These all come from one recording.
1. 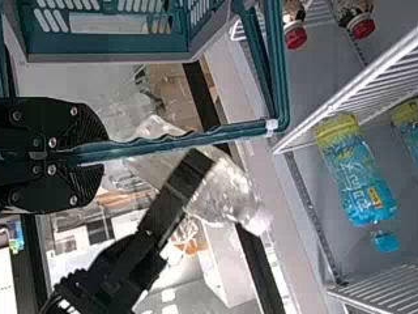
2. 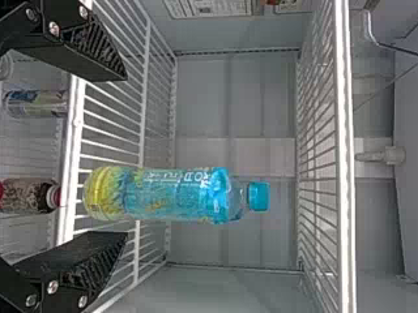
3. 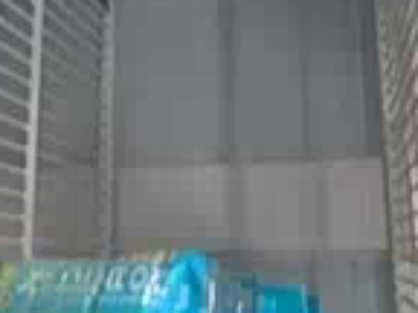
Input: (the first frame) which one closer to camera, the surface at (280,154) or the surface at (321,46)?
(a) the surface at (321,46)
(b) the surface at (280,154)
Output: (b)
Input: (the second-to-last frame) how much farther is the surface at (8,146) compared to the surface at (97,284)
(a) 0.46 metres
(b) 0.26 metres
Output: (a)
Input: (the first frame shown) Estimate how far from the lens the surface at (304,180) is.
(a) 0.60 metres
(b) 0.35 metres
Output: (a)
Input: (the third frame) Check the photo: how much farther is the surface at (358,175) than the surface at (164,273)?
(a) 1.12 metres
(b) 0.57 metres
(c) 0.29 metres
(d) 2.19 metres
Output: (c)
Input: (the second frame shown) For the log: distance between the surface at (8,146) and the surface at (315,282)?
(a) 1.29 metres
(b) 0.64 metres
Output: (b)
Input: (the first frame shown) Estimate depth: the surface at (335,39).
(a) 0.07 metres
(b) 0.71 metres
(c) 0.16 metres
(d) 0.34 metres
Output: (b)
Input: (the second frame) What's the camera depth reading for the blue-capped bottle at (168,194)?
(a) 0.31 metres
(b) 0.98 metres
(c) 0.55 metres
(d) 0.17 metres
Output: (a)
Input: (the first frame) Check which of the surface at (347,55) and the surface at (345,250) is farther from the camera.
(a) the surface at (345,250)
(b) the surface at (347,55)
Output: (b)
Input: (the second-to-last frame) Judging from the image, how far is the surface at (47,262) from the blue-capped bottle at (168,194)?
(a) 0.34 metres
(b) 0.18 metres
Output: (b)
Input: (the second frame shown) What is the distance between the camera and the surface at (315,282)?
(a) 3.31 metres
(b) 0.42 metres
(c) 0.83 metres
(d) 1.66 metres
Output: (b)
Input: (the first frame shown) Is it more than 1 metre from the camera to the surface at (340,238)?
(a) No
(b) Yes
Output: (a)
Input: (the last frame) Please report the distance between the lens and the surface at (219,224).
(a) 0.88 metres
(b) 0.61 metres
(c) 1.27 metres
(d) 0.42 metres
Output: (b)
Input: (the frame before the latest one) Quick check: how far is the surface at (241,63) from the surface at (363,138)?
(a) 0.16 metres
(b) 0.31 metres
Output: (b)
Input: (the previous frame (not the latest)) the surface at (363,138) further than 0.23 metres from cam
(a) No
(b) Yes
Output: (b)
